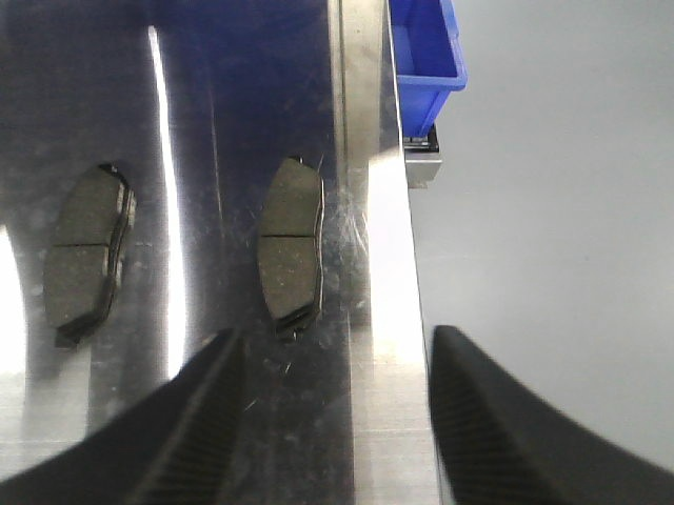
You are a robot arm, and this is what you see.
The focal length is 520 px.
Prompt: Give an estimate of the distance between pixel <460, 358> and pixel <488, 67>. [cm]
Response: About 140 cm, straight-line.

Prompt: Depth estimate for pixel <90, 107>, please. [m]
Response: The camera is 0.35 m from pixel <90, 107>.

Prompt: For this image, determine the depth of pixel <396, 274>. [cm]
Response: 29 cm.

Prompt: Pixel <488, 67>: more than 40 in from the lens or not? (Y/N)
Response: Y

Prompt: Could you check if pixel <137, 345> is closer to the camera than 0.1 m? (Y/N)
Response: N

